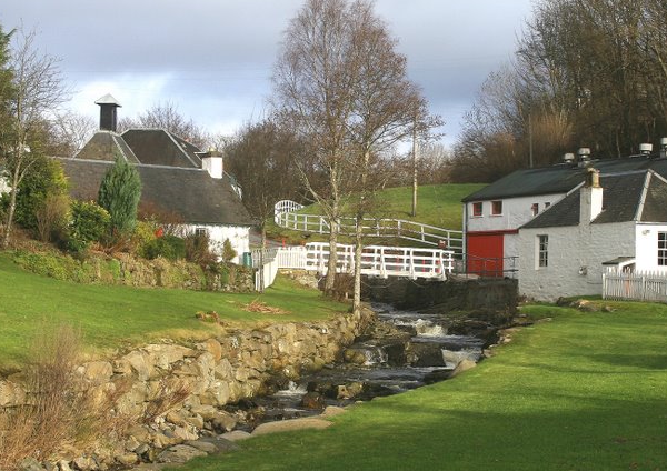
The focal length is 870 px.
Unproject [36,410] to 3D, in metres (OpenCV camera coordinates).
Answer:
(-4.45, 2.63, 13.09)

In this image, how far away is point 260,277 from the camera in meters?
35.0

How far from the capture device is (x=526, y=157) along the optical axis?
73.4 m

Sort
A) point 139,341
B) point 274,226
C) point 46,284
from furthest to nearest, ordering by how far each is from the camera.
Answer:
1. point 274,226
2. point 46,284
3. point 139,341

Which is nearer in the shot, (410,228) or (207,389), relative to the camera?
(207,389)

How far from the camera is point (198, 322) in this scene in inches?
851

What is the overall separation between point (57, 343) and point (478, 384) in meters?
7.74

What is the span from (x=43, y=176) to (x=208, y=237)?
7.62 m

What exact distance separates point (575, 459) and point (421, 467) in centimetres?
177

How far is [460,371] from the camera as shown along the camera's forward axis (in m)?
19.3

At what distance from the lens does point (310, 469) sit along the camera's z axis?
1033 cm

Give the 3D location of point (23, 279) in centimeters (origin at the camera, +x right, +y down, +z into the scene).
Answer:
(-844, 121, 2399)

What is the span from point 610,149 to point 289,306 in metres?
44.7

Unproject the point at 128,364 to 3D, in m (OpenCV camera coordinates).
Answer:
(-3.87, 2.45, 16.48)

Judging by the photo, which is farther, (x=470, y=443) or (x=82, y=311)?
(x=82, y=311)

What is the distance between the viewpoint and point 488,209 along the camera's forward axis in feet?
180

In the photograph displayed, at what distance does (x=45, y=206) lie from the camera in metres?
31.6

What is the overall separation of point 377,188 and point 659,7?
32716 mm

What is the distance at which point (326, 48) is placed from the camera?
37.5 m

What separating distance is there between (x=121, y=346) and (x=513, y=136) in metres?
64.4

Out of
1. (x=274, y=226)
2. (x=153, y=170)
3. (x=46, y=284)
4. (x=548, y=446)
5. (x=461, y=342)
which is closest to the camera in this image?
(x=548, y=446)

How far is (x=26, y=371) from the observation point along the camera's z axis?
13753mm

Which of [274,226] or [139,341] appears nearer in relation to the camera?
[139,341]
